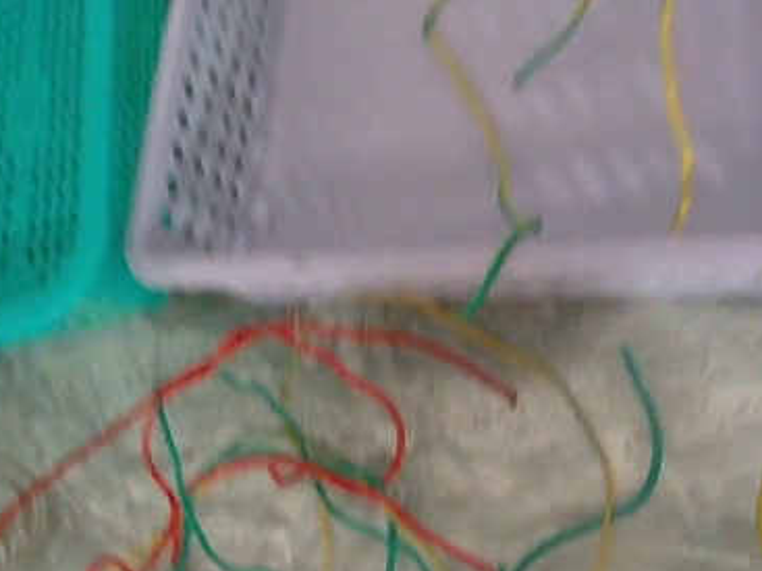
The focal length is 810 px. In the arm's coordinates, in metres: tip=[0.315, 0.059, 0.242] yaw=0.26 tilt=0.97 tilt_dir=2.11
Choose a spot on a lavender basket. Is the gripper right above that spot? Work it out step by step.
Lavender basket: pixel (310, 160)
Where the gripper would land: (608, 554)
Gap right in the picture ≈ -0.109 m
Gap up in the picture ≈ 0.173 m
Picture right, in the arm's axes = (cos(yaw), sin(yaw)) = (cos(0.26), sin(0.26)) = (0.966, 0.257)
Picture up, in the arm's axes = (-sin(yaw), cos(yaw)) = (-0.257, 0.966)
Move = gap right × picture right + gap up × picture up = -0.109 × (0.966, 0.257) + 0.173 × (-0.257, 0.966) = (-0.150, 0.139) m
New position = tip + move = (0.315, 0.059) + (-0.150, 0.139) = (0.165, 0.198) m
Distance to move = √((-0.150)² + 0.139²) = 0.205 m
Lined up (within 0.02 m)? 0.205 ≥ 0.02, so no
